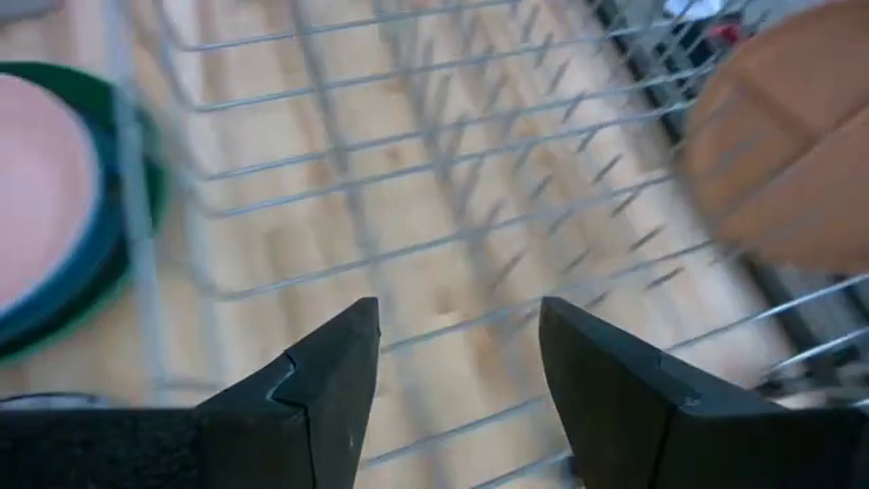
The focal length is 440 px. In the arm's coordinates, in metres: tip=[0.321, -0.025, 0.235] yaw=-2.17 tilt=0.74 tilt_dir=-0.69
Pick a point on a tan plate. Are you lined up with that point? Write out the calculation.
Tan plate: pixel (777, 150)
Spot straight below the gripper: (419, 384)
Gap right in the picture ≈ 0.244 m
Gap up in the picture ≈ 0.150 m
Picture right, in the arm's axes = (cos(yaw), sin(yaw)) = (cos(-2.17), sin(-2.17)) = (-0.564, -0.826)
Picture up, in the arm's axes = (-sin(yaw), cos(yaw)) = (0.826, -0.564)
Move = gap right · picture right + gap up · picture up = 0.244 · (-0.564, -0.826) + 0.150 · (0.826, -0.564) = (-0.014, -0.286) m
New position = tip + move = (0.321, -0.025) + (-0.014, -0.286) = (0.307, -0.311) m
Distance to move = √((-0.014)² + (-0.286)²) = 0.286 m
Lined up (within 0.02 m)? 0.286 ≥ 0.02, so no
